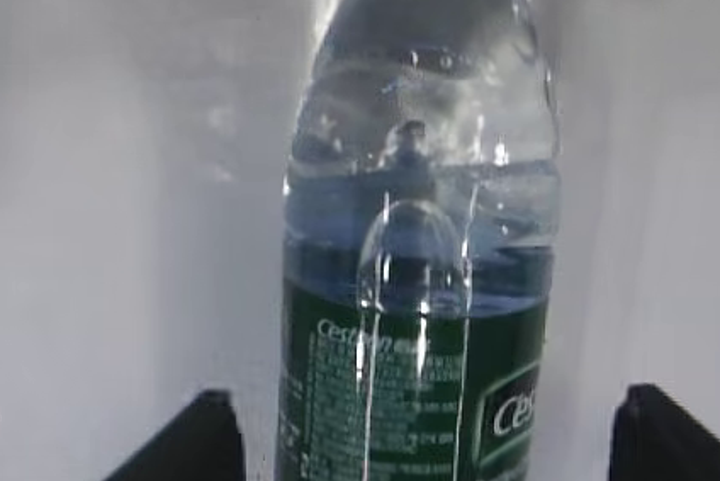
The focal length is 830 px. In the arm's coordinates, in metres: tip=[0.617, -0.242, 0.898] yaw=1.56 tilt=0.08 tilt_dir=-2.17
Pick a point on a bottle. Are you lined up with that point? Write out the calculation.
Bottle: at (423, 177)
Where the gripper would land: (432, 283)
Offset right in the image ≈ -0.002 m
Offset up in the image ≈ 0.020 m
Image right, in the arm's axes = (cos(yaw), sin(yaw)) = (cos(1.56), sin(1.56)) = (0.011, 1.000)
Image up, in the arm's axes = (-sin(yaw), cos(yaw)) = (-1.000, 0.011)
Move = offset right * image right + offset up * image up = -0.002 * (0.011, 1.000) + 0.020 * (-1.000, 0.011) = (-0.020, -0.002) m
Target = tip + move = (0.617, -0.242) + (-0.020, -0.002) = (0.597, -0.244) m
Length of the move = sqrt((-0.020)^2 + (-0.002)^2) = 0.02010 m
Lined up (within 0.02 m)? 0.02010 >= 0.02, so no
